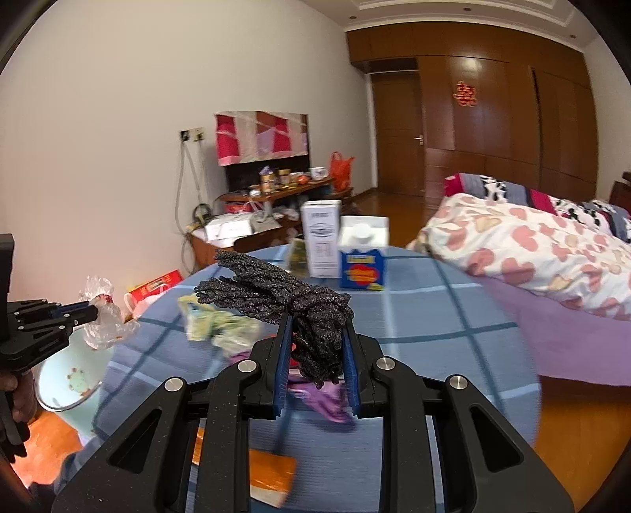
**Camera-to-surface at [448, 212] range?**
108.3 centimetres

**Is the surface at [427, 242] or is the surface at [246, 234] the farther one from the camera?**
the surface at [246, 234]

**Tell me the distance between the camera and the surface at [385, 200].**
351.4 centimetres

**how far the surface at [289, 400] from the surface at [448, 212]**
118.6 centimetres

